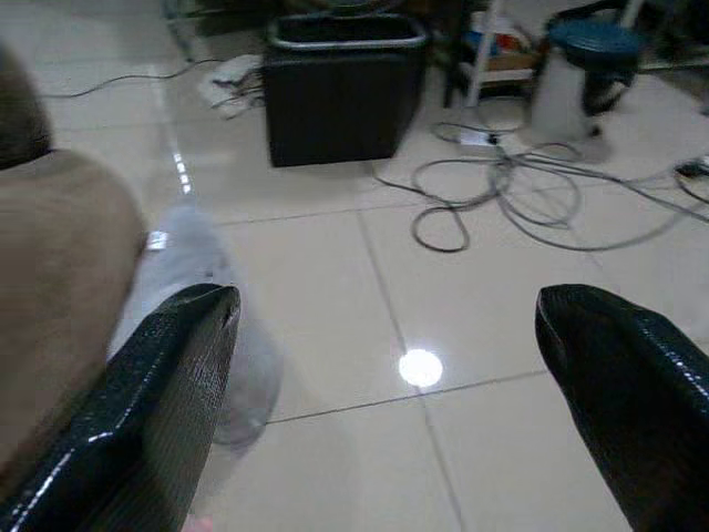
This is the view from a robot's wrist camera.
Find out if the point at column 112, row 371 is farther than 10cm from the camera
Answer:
no
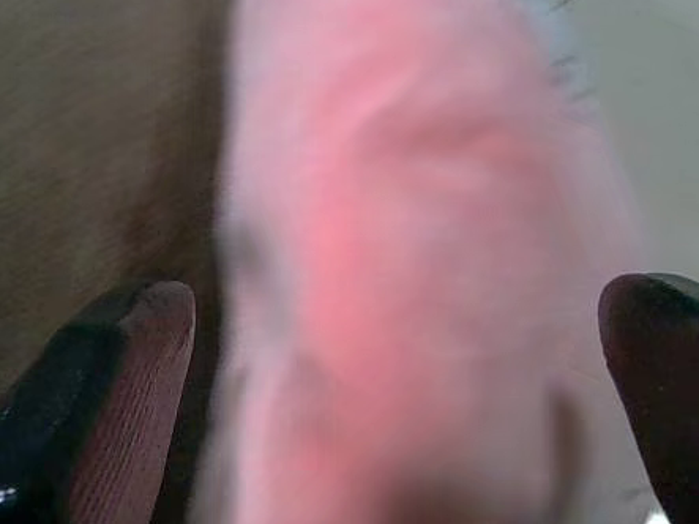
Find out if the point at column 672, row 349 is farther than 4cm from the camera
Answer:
yes
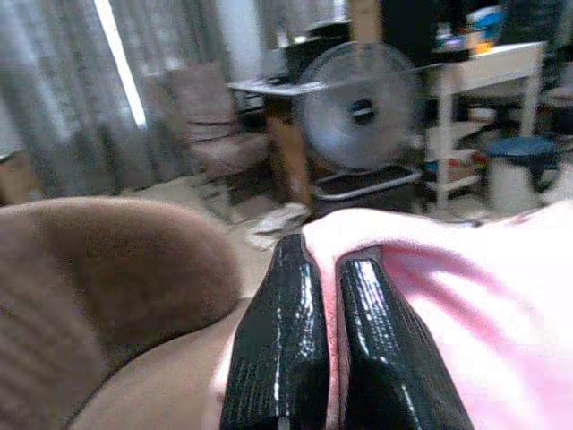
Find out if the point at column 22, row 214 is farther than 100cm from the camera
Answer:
no
